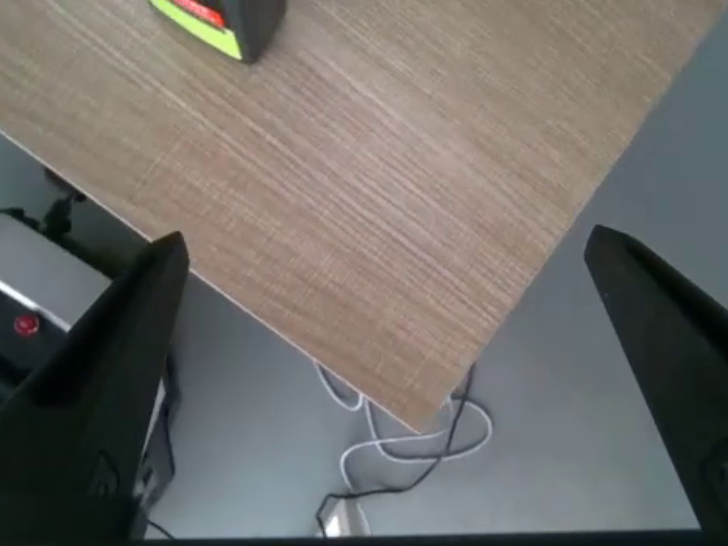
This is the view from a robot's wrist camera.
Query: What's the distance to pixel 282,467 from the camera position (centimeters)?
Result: 98.8 cm
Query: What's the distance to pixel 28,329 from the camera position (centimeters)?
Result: 70.4 cm
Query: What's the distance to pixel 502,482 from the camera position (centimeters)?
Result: 104.7 cm
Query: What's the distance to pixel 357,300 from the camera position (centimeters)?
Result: 26.3 cm
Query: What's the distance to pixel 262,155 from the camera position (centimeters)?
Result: 25.4 cm
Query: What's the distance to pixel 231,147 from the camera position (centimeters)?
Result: 25.2 cm
